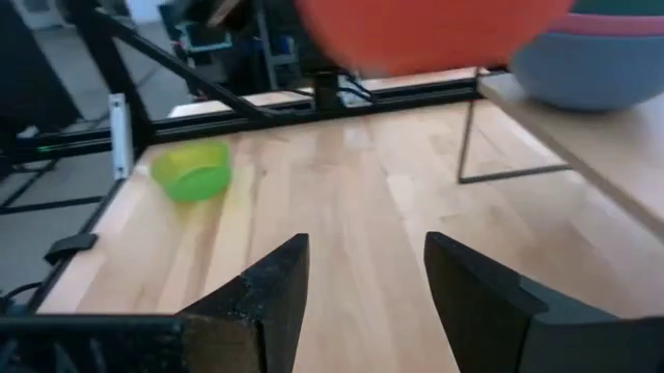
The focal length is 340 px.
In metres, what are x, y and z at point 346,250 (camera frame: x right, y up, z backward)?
(0.014, -0.070, -0.378)

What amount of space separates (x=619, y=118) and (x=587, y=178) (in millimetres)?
81

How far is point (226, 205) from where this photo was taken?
46.1 cm

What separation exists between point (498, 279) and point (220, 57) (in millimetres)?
2613

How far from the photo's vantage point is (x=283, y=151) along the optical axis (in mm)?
561

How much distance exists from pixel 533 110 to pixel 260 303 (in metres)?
0.314

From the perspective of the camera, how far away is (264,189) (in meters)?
0.483

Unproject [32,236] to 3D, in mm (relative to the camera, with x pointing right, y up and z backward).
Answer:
(-1532, -248, -1701)

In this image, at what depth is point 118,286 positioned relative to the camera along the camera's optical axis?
0.366m

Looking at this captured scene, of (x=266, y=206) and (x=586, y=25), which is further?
(x=266, y=206)

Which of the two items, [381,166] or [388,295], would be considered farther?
[381,166]

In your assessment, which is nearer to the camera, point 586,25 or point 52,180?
point 586,25

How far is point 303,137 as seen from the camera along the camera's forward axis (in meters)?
0.594

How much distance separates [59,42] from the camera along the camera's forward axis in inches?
159.42

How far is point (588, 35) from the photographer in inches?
8.91

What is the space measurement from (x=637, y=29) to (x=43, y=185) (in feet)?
8.993

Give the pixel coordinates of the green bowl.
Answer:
[193, 170]

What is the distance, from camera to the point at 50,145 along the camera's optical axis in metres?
0.628
